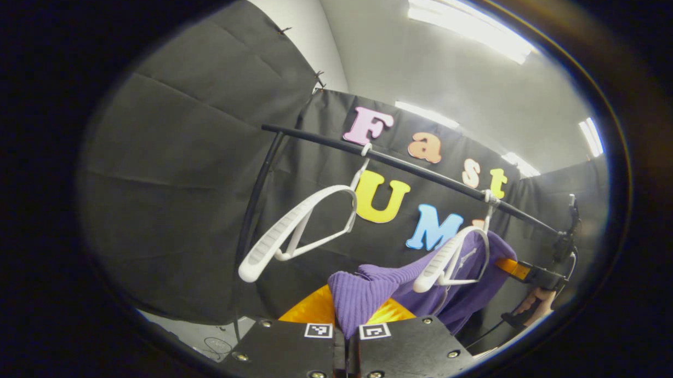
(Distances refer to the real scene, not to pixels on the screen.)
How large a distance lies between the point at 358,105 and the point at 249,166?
100.2 centimetres

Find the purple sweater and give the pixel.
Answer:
(368, 292)

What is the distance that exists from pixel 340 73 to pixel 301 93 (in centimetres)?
195.8

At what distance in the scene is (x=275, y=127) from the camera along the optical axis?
0.38 metres

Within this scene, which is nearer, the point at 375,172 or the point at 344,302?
the point at 344,302

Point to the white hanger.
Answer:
[453,257]

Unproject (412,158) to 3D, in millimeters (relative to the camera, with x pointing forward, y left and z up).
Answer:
(1141, -541, 246)

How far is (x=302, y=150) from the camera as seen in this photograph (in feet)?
3.74

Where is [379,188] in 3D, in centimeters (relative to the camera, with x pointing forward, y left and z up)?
(111.5, -28.0, 0.4)

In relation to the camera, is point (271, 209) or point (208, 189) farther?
point (271, 209)

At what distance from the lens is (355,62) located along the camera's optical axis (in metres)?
2.32

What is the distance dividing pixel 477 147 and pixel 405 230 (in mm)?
1028

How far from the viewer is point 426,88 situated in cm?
227.3

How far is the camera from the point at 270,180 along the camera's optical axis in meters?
1.08

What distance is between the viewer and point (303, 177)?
1.12 metres

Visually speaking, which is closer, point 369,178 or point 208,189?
point 208,189

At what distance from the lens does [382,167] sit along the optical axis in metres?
1.15

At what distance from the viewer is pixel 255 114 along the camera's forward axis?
2.838 feet

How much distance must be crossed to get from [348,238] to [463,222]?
83.2cm
